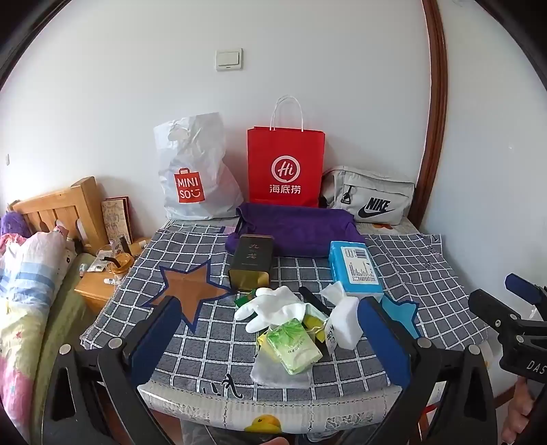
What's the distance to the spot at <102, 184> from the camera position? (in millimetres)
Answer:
712 millimetres.
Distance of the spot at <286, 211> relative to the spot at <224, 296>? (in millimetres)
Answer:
356 millimetres.
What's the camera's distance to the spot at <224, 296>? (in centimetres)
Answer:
40.4 centimetres.
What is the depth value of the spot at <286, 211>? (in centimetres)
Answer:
66.1 centimetres.
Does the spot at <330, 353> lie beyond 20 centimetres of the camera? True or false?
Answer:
True.
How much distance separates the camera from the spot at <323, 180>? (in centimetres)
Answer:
71.0 centimetres.
